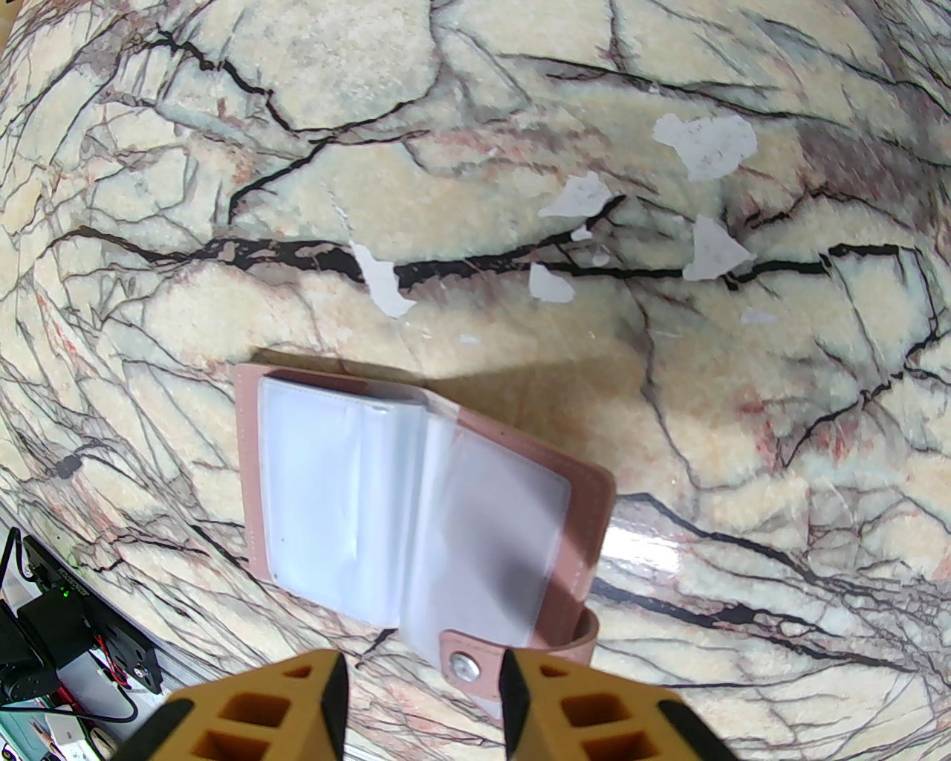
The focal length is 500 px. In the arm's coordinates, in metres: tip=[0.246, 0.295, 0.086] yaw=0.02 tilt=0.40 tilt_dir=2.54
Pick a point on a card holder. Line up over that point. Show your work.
Card holder: at (394, 505)
Where the gripper would land: (516, 468)
Gap right in the picture ≈ -0.039 m
Gap up in the picture ≈ -0.013 m
Picture right, in the arm's axes = (cos(yaw), sin(yaw)) = (cos(0.02), sin(0.02)) = (1.000, 0.020)
Picture up, in the arm's axes = (-sin(yaw), cos(yaw)) = (-0.020, 1.000)
Move = gap right × picture right + gap up × picture up = -0.039 × (1.000, 0.020) + (-0.013) × (-0.020, 1.000) = (-0.039, -0.014) m
New position = tip + move = (0.246, 0.295) + (-0.039, -0.014) = (0.207, 0.281) m
Length of the move = √((-0.039)² + (-0.014)²) = 0.041 m
Lined up already (within 0.02 m)? 0.041 ≥ 0.02, so no
